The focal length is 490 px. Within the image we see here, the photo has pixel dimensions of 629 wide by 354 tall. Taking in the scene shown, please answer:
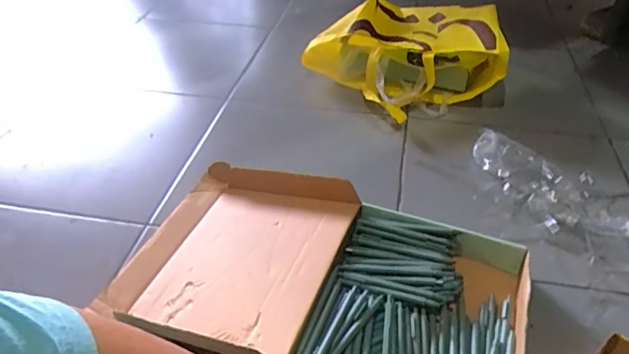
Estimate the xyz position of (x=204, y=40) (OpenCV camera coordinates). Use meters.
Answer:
(-0.317, -0.394, 1.414)

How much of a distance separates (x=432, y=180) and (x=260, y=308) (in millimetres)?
424

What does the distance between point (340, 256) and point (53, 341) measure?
0.525 metres

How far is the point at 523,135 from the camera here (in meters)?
1.061

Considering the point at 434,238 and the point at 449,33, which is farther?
the point at 449,33

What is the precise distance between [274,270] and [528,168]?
48.6cm

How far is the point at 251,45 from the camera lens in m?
1.361

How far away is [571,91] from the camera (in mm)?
1186

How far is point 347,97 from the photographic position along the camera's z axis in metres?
1.094

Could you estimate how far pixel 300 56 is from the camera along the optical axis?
1.153 m

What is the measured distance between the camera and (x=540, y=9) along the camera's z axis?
1750 millimetres

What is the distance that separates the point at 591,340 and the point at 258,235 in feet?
1.544

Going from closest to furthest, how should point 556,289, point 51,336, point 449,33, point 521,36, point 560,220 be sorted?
point 51,336
point 556,289
point 560,220
point 449,33
point 521,36

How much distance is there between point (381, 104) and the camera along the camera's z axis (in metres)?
1.026

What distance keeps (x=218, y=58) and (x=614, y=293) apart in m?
1.053

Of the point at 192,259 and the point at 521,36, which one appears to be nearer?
the point at 192,259

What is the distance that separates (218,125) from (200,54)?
395 mm

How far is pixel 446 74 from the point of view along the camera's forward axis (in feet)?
3.627

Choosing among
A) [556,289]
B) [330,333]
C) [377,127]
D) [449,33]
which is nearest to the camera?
[330,333]

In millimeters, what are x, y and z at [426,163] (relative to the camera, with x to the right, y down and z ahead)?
(216, -26, 950)

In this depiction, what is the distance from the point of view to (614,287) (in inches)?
28.05

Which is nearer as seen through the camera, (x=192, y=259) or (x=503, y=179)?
(x=192, y=259)

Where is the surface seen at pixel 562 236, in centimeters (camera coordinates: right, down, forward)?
(38.7, 9.3, 77.3)
